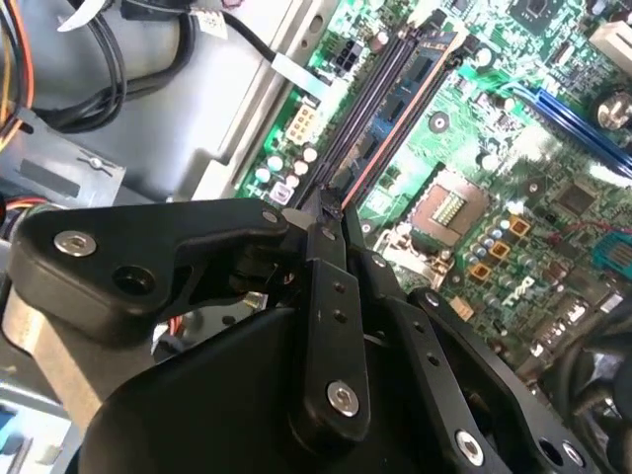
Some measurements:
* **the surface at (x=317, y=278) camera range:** 9.4 centimeters
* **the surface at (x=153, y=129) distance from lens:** 23.1 centimeters
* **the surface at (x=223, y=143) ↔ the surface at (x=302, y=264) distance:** 15.0 centimeters
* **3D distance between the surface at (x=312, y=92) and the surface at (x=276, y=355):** 15.1 centimeters
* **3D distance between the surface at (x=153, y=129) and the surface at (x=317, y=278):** 18.3 centimeters
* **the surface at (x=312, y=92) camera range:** 19.3 centimeters
